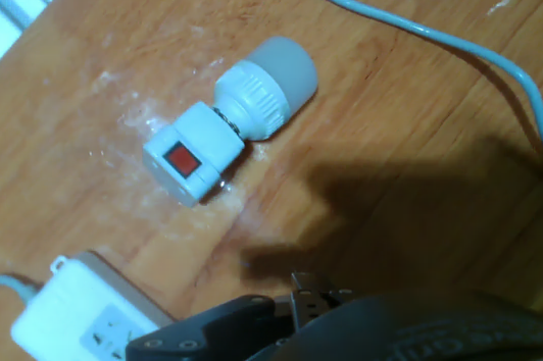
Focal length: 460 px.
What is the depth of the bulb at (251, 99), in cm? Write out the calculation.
Actual size ≈ 12.0 cm
Opposite edges: (160, 182), (305, 52)
Apparent size = √((305 - 160)² + (182 - 52)²) = 195 px
Depth = focal length · actual size / apparent size = 460 · 12.0 / 195 = 28.3 cm
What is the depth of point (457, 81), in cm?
32.6
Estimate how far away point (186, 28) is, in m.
0.329
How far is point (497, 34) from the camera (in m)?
0.324
